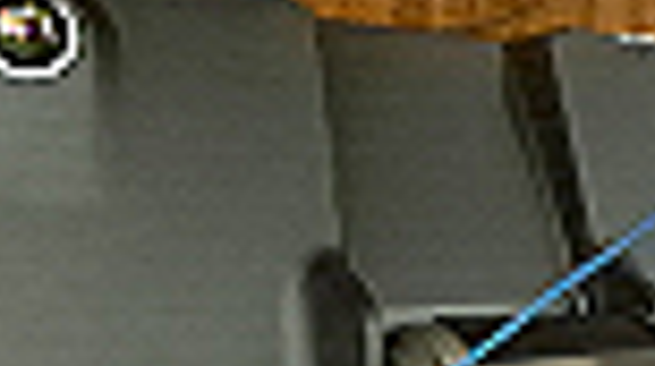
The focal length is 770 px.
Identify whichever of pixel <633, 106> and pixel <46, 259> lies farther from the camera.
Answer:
Pixel <633, 106>.
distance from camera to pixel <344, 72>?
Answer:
Around 57.2 cm.
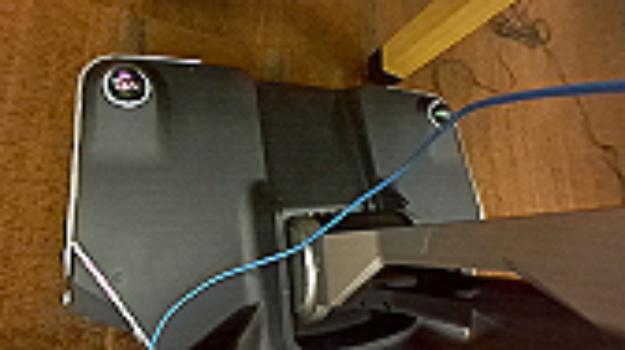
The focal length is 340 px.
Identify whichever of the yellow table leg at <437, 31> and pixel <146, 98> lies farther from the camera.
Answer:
The yellow table leg at <437, 31>.
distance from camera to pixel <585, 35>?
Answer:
Around 165.0 cm.
